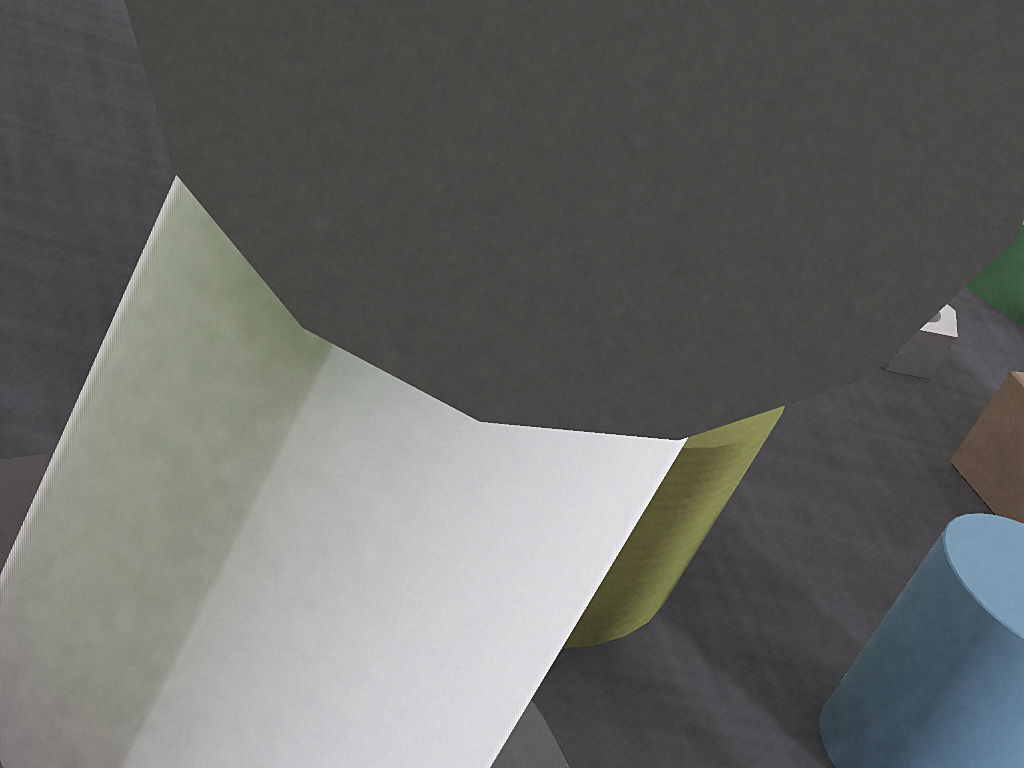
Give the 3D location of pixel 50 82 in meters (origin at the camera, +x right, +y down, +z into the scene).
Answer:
(-0.101, -0.066, 0.533)

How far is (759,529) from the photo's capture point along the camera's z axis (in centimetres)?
51.3

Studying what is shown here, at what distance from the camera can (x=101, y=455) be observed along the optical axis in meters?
0.292

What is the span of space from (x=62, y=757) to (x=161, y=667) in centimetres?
2.2

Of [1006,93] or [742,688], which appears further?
[742,688]

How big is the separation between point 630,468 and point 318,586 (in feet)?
0.125

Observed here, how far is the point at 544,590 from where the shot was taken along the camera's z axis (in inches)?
11.35

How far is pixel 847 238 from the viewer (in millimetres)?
232

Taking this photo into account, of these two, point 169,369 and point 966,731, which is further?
point 966,731

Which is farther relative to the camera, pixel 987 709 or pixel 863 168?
pixel 987 709

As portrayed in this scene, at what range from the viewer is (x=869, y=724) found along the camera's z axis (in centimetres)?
44.7

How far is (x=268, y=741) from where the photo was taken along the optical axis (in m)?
0.289

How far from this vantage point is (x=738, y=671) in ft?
1.527

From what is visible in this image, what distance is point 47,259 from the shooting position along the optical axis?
1.558 feet

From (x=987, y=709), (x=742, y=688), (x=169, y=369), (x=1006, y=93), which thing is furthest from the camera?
(x=742, y=688)

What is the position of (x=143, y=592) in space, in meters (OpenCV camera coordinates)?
(-0.043, 0.024, 0.287)

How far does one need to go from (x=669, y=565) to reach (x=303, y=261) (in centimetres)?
21.7

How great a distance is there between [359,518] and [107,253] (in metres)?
0.226

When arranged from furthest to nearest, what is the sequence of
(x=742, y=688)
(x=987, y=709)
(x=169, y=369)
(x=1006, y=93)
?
(x=742, y=688)
(x=987, y=709)
(x=169, y=369)
(x=1006, y=93)

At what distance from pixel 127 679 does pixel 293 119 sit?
0.085 meters

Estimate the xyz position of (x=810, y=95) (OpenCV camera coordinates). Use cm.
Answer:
(2.8, -2.7, 22.6)

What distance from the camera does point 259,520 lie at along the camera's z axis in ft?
0.904

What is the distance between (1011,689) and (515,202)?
223 millimetres
